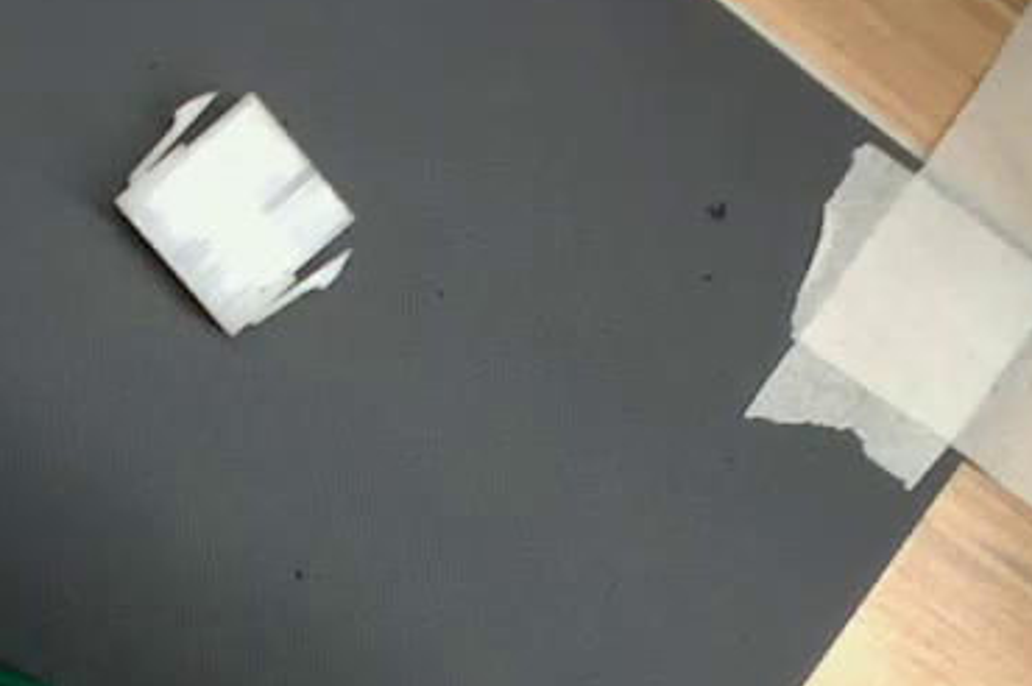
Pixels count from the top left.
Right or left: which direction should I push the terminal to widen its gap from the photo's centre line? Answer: left
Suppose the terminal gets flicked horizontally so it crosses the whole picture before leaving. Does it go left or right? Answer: right
